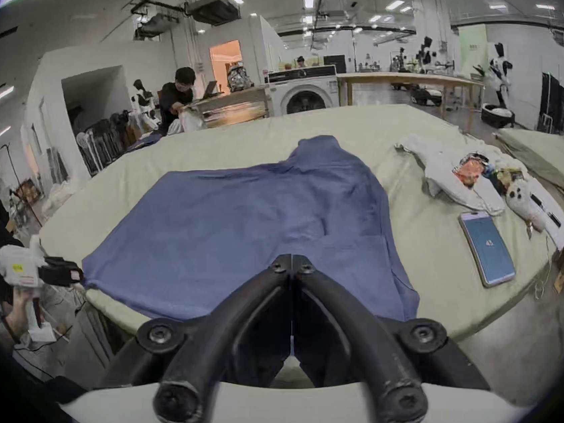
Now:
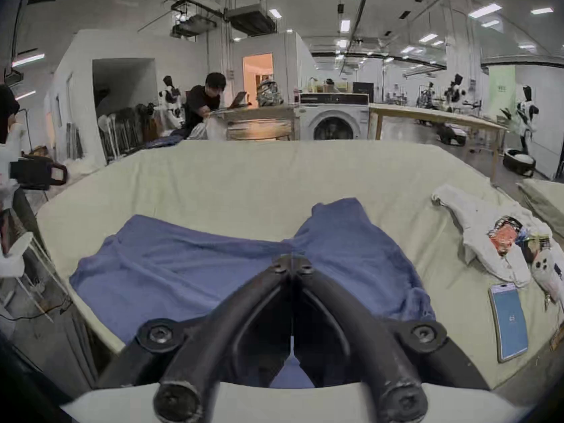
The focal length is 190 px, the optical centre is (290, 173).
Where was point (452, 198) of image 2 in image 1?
[415, 144]
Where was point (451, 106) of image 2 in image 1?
[423, 68]
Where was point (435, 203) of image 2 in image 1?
[399, 150]
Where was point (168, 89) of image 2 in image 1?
[140, 93]
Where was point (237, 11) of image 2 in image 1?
[198, 4]
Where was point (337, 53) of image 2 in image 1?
[305, 30]
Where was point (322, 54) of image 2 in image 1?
[289, 33]
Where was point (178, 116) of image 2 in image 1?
[153, 117]
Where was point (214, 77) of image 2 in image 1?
[183, 72]
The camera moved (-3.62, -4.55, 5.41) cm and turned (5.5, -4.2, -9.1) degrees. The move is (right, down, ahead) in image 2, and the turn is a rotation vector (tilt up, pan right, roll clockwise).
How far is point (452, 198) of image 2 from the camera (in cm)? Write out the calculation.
Match in image 1: (415, 144)
Lens distortion: too large to triangulate
Depth ~ 38.8 cm
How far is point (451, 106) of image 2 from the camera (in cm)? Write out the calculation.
Match in image 1: (423, 68)
Lens distortion: too large to triangulate
Depth ~ 304.2 cm
